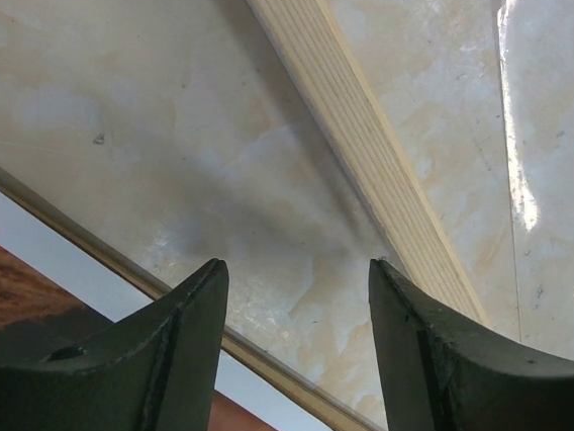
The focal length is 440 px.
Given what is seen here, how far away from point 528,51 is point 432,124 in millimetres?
39

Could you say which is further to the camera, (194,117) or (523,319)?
(523,319)

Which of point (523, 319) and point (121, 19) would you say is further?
point (523, 319)

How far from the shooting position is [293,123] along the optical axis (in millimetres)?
145

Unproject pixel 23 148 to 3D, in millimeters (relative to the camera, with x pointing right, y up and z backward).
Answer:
(-85, 22, -142)

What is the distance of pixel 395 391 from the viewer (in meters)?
0.107

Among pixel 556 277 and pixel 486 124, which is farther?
pixel 556 277

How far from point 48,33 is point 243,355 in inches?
5.10

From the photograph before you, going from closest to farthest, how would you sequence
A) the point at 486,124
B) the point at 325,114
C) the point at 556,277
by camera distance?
1. the point at 325,114
2. the point at 486,124
3. the point at 556,277

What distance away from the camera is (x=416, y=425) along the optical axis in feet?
0.289

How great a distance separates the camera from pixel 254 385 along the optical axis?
17.4 cm

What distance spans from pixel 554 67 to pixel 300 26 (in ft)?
0.295

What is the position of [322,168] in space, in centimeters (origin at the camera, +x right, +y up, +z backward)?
(1.2, 1.6, -15.1)

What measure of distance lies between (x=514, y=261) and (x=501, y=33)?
0.085m

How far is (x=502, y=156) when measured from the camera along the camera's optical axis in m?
0.154

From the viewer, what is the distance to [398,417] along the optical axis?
0.342 feet

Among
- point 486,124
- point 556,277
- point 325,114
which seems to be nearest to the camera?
point 325,114

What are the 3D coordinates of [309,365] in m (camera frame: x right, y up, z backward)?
(0.009, -0.061, -0.178)

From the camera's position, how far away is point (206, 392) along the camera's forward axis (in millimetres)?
117

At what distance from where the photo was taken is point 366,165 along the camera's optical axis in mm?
133

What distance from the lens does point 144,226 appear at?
154mm

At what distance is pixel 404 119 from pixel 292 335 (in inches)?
3.62

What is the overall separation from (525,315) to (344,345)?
77 millimetres
